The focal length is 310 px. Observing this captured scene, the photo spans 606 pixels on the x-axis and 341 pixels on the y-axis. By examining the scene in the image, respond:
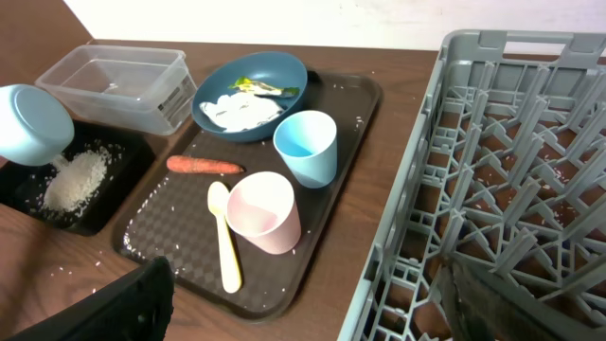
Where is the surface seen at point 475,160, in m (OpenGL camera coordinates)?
(0.219, 0.010, -0.381)

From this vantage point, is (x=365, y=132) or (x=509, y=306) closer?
(x=509, y=306)

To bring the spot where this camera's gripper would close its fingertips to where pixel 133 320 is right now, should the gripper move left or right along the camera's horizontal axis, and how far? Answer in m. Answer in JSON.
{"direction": "left", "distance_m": 0.041}

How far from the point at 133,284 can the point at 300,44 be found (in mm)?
635

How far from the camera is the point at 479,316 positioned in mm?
76

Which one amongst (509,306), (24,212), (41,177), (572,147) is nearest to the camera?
(509,306)

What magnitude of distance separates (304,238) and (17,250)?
46.2 cm

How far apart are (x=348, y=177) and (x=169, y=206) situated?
0.27 m

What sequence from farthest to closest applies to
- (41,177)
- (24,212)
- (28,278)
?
(41,177) → (24,212) → (28,278)

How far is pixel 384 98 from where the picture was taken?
1.622 ft

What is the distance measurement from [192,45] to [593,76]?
2.467 feet

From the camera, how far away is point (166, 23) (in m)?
0.75

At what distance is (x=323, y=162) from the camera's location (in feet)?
1.20

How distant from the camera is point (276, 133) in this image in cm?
37.7

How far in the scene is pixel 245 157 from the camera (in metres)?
0.48

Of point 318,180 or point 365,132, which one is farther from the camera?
point 365,132

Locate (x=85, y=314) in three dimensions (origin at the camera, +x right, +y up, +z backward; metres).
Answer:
(-0.043, -0.029, -0.061)

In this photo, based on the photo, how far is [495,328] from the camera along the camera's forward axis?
7.1cm

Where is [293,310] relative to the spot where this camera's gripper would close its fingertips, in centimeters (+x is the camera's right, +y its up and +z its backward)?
(-0.7, -11.9, -23.9)

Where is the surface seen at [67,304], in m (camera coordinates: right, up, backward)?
(-0.307, -0.179, -0.402)

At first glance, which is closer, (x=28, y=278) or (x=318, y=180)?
(x=318, y=180)

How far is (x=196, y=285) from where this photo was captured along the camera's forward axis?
374mm

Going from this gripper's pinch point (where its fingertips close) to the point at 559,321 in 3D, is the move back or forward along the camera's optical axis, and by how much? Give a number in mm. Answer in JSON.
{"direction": "back", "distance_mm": 38}

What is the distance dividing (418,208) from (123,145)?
515mm

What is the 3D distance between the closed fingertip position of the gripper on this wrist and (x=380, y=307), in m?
0.24

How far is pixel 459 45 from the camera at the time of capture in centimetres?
40.5

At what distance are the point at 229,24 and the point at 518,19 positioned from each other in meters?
0.54
